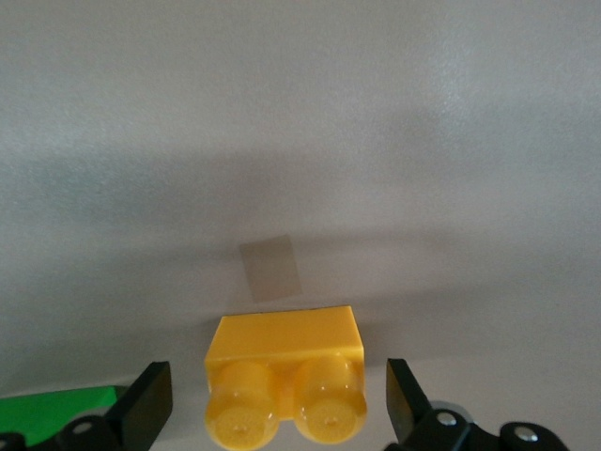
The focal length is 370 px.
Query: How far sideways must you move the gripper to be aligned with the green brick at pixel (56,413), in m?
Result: 0.108 metres left.
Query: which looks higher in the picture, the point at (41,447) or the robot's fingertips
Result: The robot's fingertips.
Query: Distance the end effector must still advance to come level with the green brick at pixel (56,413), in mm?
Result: Approx. 7 millimetres.
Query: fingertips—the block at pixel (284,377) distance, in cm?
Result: Approx. 1.5 centimetres.
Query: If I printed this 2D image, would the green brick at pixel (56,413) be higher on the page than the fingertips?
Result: No.
